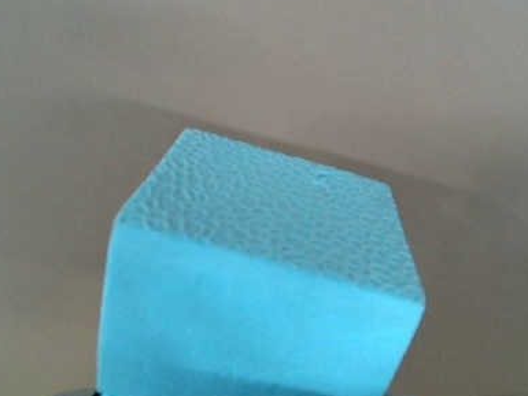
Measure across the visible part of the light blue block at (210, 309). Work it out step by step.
Real span ≈ 5.7 cm
Endpoints: (105, 280), (397, 361)
Span in the image = √((397 - 105)² + (361 - 280)²) = 303 px
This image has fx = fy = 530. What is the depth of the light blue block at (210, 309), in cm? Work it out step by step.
Distance = focal length × real span / span in the image = 530 × 5.7 / 303 = 10.0 cm
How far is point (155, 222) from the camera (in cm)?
9.6
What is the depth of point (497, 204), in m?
0.205
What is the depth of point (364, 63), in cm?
19.4
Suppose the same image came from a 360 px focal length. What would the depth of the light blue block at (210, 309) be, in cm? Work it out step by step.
Distance = focal length × real span / span in the image = 360 × 5.7 / 303 = 6.8 cm
